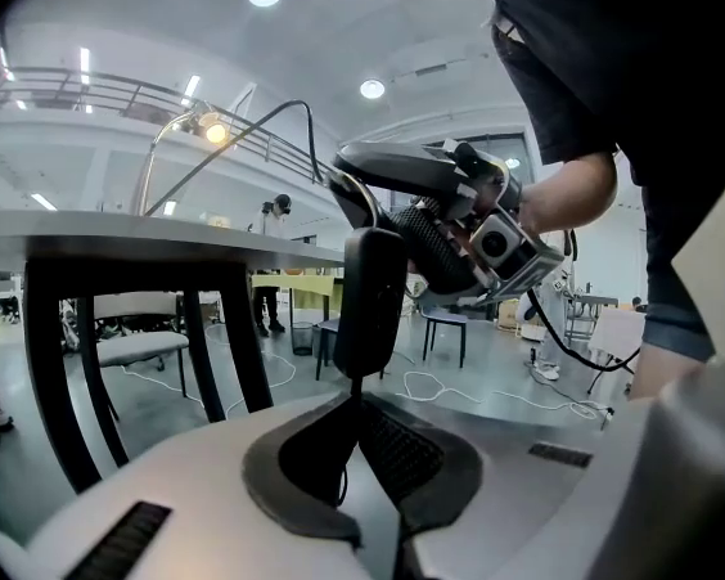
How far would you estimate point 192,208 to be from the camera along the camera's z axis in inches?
126.74

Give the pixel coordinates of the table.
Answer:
(84, 228)

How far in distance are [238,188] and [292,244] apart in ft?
12.368

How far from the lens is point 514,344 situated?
212.8 cm

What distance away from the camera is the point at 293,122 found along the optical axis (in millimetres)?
3479

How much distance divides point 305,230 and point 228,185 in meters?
3.344

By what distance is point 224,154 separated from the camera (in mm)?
2216

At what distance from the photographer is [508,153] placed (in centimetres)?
333.9

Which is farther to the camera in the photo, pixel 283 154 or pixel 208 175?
pixel 283 154

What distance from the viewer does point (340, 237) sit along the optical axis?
5.344 meters

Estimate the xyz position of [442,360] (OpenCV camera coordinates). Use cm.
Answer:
(76.0, 65.9, 169.1)

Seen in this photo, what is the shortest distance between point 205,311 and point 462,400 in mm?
3347

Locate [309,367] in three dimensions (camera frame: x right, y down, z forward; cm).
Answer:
(-42.6, 61.9, 145.2)

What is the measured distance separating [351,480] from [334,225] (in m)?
5.570

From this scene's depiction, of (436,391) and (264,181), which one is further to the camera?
(264,181)

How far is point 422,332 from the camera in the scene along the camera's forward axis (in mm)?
2662

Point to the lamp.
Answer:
(212, 131)

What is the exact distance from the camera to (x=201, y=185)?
252.4cm
